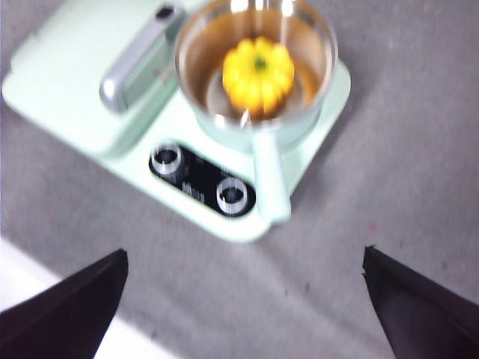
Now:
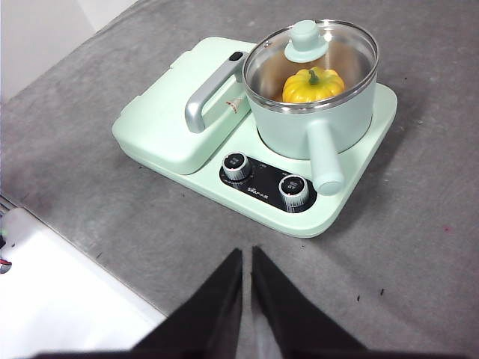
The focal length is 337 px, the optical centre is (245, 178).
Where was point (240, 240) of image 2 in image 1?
[175, 229]
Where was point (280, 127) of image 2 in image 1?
[220, 129]
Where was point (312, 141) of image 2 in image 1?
[256, 155]
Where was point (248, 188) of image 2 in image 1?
[182, 183]
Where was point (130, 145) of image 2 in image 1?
[32, 116]
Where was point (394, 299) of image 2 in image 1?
[317, 294]
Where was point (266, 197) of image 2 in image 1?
[201, 195]
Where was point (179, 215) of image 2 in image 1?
[105, 195]
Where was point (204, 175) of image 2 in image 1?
[129, 163]
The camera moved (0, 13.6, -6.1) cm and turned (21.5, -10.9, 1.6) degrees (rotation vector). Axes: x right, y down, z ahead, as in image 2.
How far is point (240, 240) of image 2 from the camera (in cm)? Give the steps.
Same point in image 1: (175, 229)
Lens distortion: small
Corrected for the turn = (175, 229) rotated by (-21.5, 10.9, -1.6) degrees = (239, 372)
Disparity in y = 372 − 240 = 132 px
Pixels from centre = 372 − 178 = 194 px
Depth = (focal length × move down − pixels from centre × move ahead) ÷ disparity = (337 × 13.6 − 194 × (-6.1)) ÷ 132 = (4583.2 − (-1183.4)) ÷ 132 = 5766.6 ÷ 132 = 43.7 cm
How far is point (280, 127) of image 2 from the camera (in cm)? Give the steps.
Same point in image 1: (220, 129)
Lens distortion: small
Corrected for the turn = (220, 129) rotated by (-21.5, 10.9, -1.6) degrees = (286, 257)
Disparity in y = 257 − 127 = 130 px
Pixels from centre = 257 − 178 = 79 px
Depth = (focal length × move down − pixels from centre × move ahead) ÷ disparity = (337 × 13.6 − 79 × (-6.1)) ÷ 130 = (4583.2 − (-481.9)) ÷ 130 = 5065.1 ÷ 130 = 39.0 cm
